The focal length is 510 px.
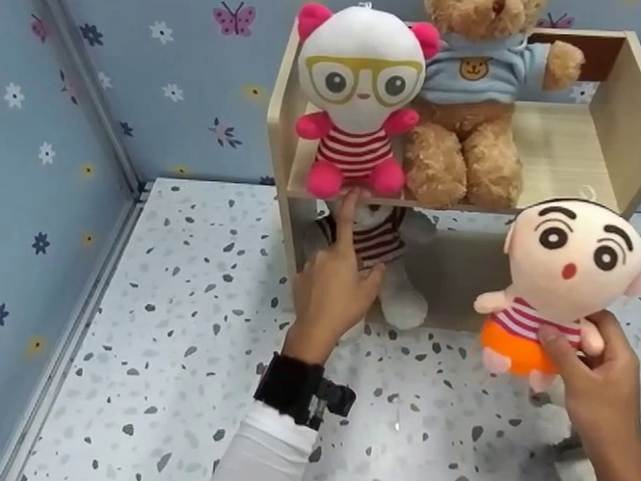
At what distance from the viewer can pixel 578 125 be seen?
0.660m

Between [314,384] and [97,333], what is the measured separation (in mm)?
481

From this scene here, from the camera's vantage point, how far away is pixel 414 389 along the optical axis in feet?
2.455

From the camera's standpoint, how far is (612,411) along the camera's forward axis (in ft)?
1.391

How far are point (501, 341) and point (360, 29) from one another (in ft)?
1.066

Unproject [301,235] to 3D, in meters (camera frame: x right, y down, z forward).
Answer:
(-0.027, -0.007, 0.756)

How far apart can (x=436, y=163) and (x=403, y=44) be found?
126 millimetres

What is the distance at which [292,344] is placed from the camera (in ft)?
1.714

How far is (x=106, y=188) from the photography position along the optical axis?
39.22 inches

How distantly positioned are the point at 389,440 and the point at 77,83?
758mm

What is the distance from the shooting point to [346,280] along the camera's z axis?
21.65 inches

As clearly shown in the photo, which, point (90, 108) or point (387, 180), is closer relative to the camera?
point (387, 180)

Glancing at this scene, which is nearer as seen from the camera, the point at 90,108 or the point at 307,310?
the point at 307,310

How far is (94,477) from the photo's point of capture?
68.7 cm

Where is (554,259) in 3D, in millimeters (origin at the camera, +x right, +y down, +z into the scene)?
(203, 16, 434)

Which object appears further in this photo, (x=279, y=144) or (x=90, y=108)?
(x=90, y=108)

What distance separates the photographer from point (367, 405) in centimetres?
73.7

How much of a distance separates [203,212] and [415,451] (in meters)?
0.575

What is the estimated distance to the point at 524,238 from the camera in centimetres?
45.6

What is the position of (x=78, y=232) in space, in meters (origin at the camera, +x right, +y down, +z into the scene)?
(-0.434, -0.013, 0.924)

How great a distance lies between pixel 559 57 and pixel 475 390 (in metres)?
0.464
